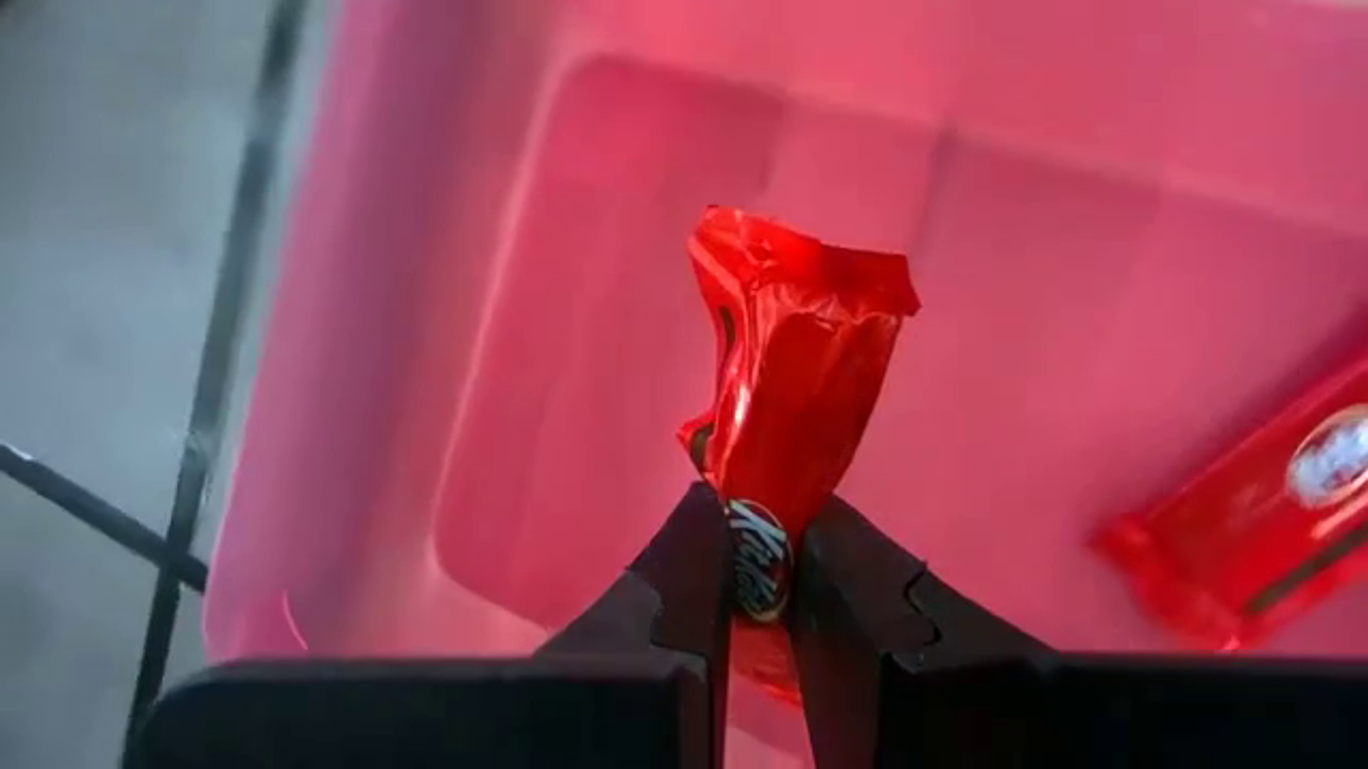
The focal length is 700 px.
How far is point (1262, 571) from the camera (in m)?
0.141
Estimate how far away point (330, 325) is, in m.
0.162
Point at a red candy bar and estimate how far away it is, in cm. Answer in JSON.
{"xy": [809, 300], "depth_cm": 8.5}
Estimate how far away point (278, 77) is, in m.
1.302
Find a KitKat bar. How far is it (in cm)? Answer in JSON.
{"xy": [1247, 547], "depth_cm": 14.1}
